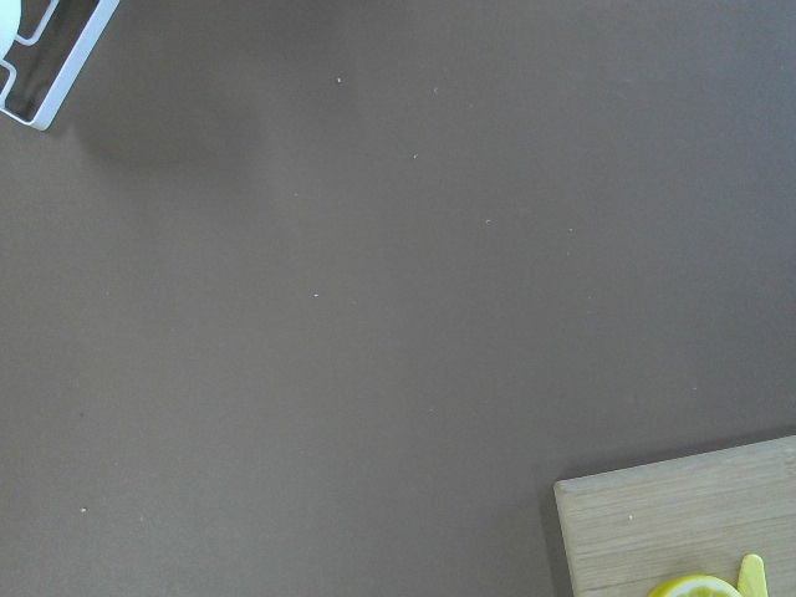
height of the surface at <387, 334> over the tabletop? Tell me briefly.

Relative to the tabletop, the height of the surface at <387, 334> is 0.0 centimeters.

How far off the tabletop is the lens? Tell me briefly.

The lens's height over the tabletop is 35.8 centimeters.

